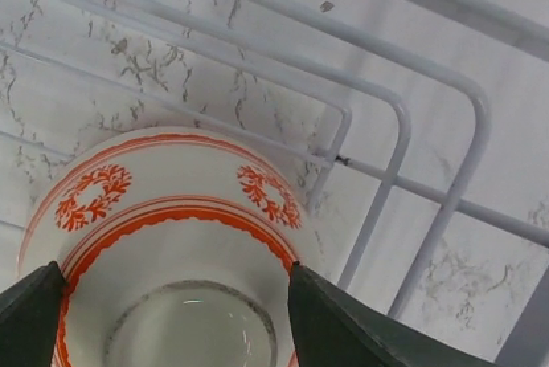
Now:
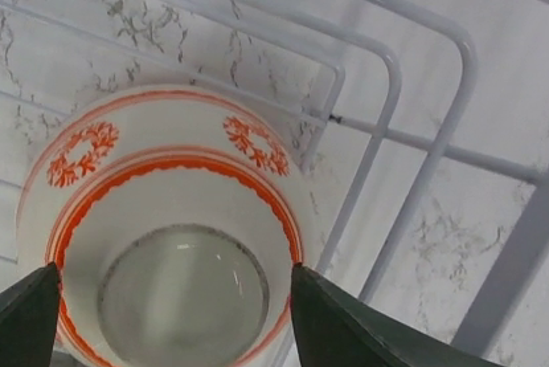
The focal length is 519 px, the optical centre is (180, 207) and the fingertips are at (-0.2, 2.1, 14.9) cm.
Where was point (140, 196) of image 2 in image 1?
[151, 247]
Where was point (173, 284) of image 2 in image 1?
[180, 344]
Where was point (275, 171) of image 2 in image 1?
[287, 224]
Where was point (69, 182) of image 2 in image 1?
[78, 226]
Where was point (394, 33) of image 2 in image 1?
[400, 79]
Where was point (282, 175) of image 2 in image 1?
[294, 228]
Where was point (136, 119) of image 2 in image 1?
[149, 165]
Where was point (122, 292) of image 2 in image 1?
[128, 345]
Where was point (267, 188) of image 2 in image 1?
[280, 243]
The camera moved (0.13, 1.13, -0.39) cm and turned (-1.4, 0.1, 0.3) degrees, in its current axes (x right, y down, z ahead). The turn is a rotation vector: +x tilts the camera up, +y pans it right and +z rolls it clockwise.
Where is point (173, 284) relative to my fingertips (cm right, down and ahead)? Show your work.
Same point in image 1: (180, 344)
Lens distortion: small
With the camera's turn undone = (180, 344) rotated by (1.4, -0.1, -0.3) degrees = (180, 331)
Disparity in y = 331 - 284 = 47 px
Pixels from centre = 331 - 207 = 124 px
Depth = (focal length · move down - pixels from centre · move ahead) / disparity = (519 · 1.13 - 124 · (-0.39)) / 47 = (586.47 - (-48.36)) / 47 = 634.83 / 47 = 13.5 cm
Right of the camera = (x - centre x) · depth / focal length = (173 - 180) · 13.5 / 519 = -0.2 cm
Down from the camera = (y - centre y) · depth / focal length = (284 - 207) · 13.5 / 519 = 2.0 cm
From the fingertips = (right, down, depth) - fingertips = (-0.2, 2.0, 13.5) - (-0.2, 2.1, 14.9) = (0.0, -0.1, -1.4) cm
Between the fingers? maybe
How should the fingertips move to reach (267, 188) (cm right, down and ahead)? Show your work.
Same point in image 1: (280, 243)
Lens distortion: small
With the camera's turn undone = (280, 243) rotated by (1.4, -0.1, -0.3) degrees = (279, 230)
Disparity in y = 230 - 188 = 42 px
Pixels from centre = 230 - 207 = 23 px
Depth = (focal length · move down - pixels from centre · move ahead) / disparity = (519 · 1.13 - 23 · (-0.39)) / 42 = (586.47 - (-8.97)) / 42 = 595.44 / 42 = 14.2 cm
Right of the camera = (x - centre x) · depth / focal length = (267 - 180) · 14.2 / 519 = 2.4 cm
Down from the camera = (y - centre y) · depth / focal length = (188 - 207) · 14.2 / 519 = -0.5 cm
From the fingertips = (right, down, depth) - fingertips = (2.4, -0.5, 14.2) - (-0.2, 2.1, 14.9) = (2.6, -2.6, -0.7) cm
Between the fingers? no
